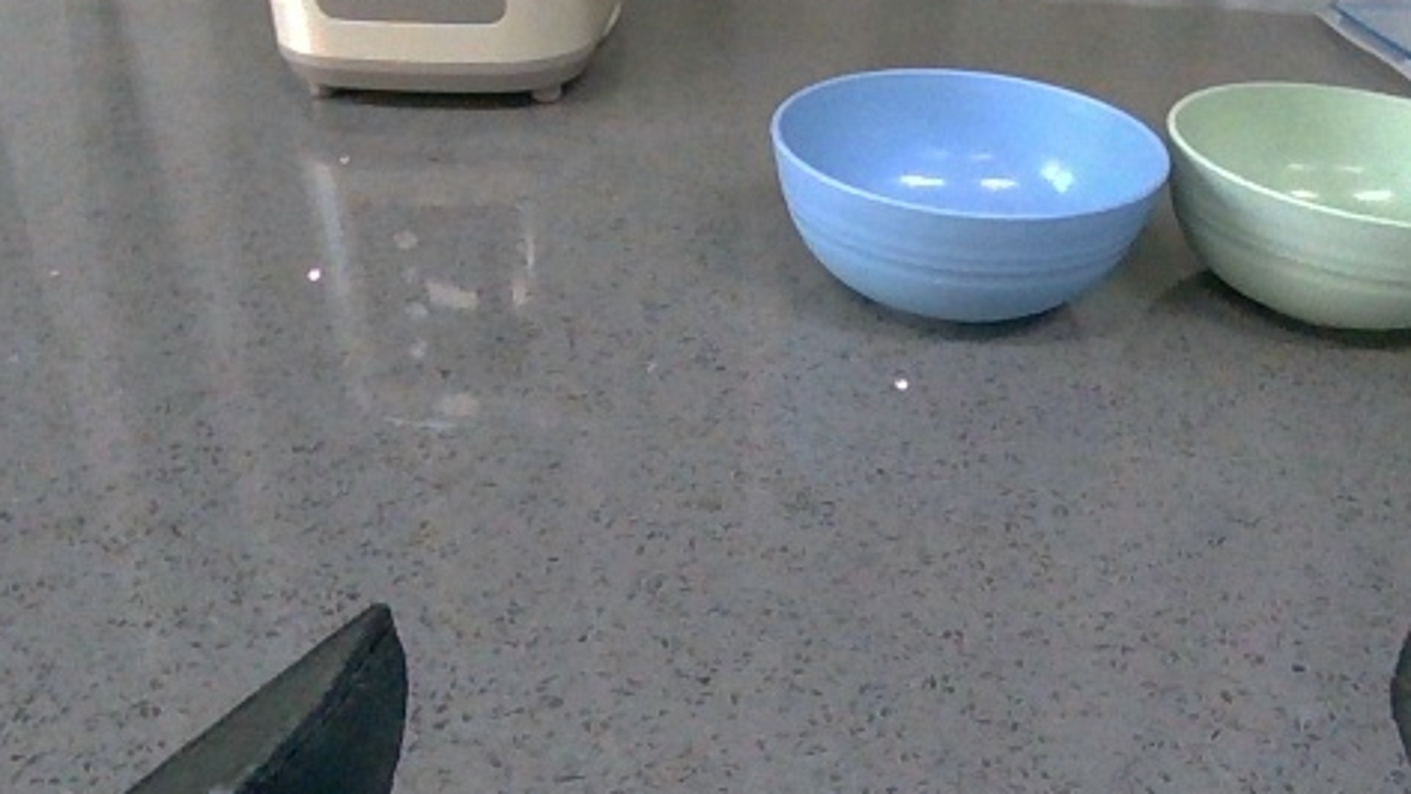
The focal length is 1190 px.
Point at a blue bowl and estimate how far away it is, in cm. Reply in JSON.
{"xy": [1027, 159], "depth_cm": 45.7}
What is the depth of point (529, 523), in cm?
31.2
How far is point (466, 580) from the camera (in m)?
0.293
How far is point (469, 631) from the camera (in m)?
0.278
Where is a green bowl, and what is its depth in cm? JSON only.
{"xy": [1311, 234], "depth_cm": 37.3}
